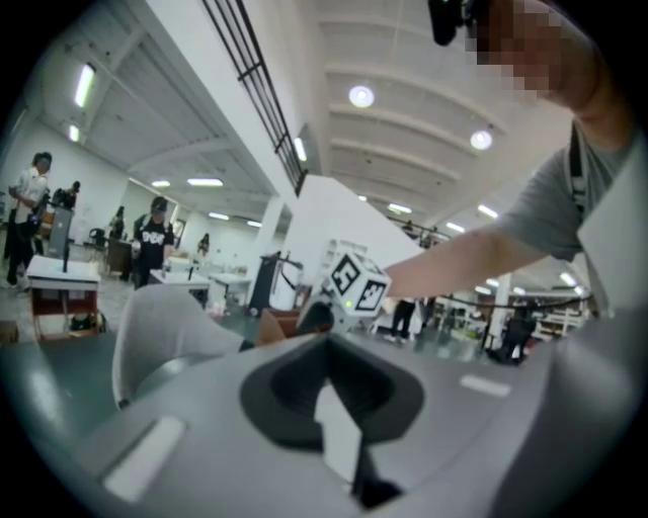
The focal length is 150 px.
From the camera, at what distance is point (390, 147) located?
479.0 centimetres

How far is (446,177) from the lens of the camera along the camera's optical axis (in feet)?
15.977

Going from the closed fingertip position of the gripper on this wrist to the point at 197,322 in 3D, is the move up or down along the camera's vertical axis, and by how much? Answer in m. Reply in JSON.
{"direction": "down", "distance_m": 0.186}

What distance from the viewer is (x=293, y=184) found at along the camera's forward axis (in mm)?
3880

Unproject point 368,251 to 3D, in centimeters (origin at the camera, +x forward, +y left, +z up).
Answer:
(360.1, -104.2, 19.6)

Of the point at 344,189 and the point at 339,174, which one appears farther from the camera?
the point at 339,174

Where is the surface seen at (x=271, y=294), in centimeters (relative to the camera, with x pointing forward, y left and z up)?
(234.0, 85.0, -57.0)

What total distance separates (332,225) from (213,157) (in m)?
3.024

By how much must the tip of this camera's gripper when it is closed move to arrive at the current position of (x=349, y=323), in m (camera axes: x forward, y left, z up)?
(0.120, -0.031, -0.048)

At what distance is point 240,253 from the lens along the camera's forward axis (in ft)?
18.786

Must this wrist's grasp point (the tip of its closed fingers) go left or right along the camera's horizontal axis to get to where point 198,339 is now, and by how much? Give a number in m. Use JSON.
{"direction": "left", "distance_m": 0.489}

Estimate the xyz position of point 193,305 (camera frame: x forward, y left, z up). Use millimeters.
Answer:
(460, 495, -173)

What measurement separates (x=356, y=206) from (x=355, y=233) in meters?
0.738

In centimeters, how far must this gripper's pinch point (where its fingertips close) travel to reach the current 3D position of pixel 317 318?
19.7

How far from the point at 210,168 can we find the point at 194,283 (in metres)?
2.500

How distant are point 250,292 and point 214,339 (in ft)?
8.299

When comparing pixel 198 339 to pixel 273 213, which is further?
pixel 273 213

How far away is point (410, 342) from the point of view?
2778mm

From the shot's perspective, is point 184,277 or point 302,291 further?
point 302,291

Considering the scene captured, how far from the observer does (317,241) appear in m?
3.696

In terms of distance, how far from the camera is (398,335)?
3052mm

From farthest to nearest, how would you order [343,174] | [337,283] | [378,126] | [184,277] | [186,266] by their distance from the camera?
[343,174], [378,126], [186,266], [184,277], [337,283]

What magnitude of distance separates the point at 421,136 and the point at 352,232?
440.0 centimetres

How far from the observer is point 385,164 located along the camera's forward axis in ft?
18.077

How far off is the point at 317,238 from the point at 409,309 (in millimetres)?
2724

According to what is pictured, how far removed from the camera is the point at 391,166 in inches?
216.84

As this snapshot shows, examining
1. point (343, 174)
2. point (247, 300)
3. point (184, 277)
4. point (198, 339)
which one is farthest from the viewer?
point (343, 174)
